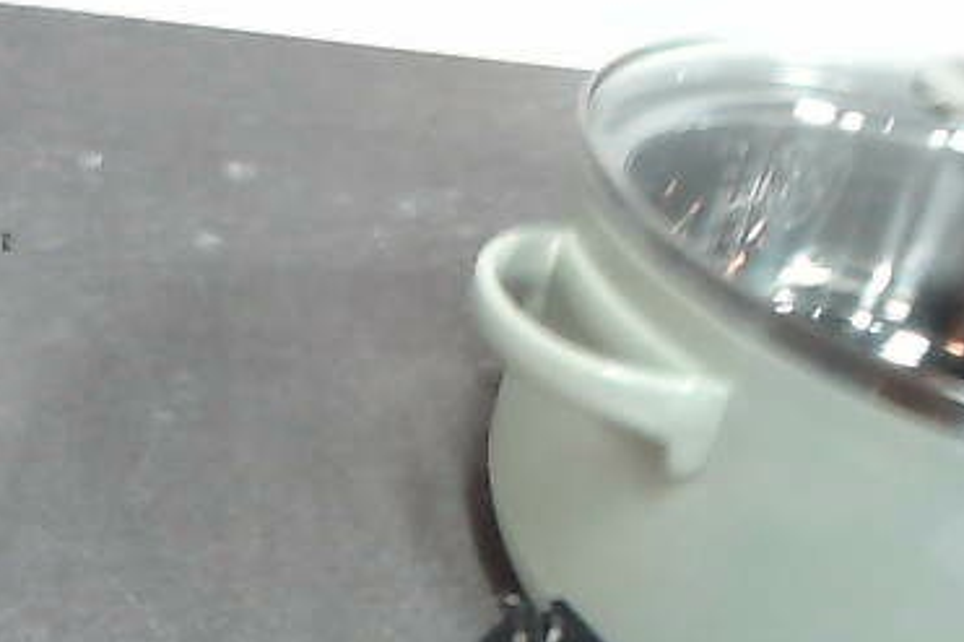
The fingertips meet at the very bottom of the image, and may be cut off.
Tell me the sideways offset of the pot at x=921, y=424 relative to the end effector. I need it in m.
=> right by 0.074 metres
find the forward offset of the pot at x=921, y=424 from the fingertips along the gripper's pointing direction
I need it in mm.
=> 97 millimetres
